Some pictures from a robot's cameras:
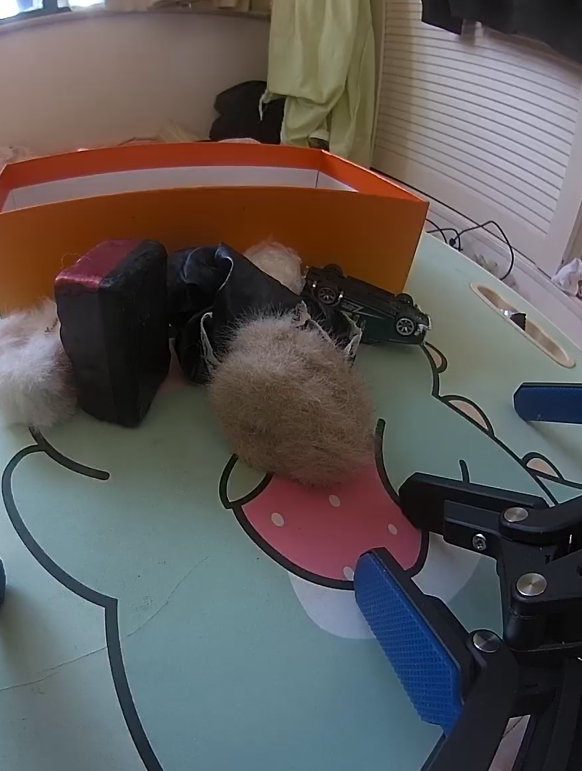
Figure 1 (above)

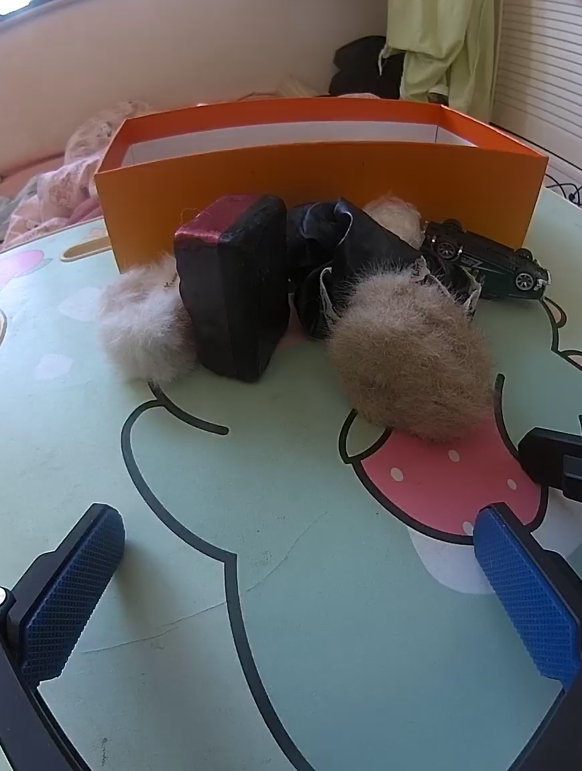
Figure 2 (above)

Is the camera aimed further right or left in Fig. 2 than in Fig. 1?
left
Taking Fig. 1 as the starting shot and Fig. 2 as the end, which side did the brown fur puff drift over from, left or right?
left
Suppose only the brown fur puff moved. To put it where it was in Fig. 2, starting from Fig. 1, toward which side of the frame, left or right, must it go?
right
